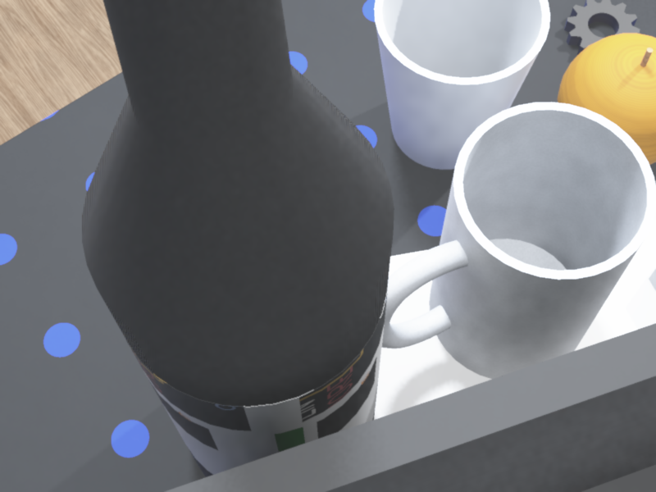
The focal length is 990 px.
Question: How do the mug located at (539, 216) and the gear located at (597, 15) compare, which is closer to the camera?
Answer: mug

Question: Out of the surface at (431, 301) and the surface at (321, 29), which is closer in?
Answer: surface at (431, 301)

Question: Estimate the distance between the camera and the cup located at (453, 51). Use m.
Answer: 0.458

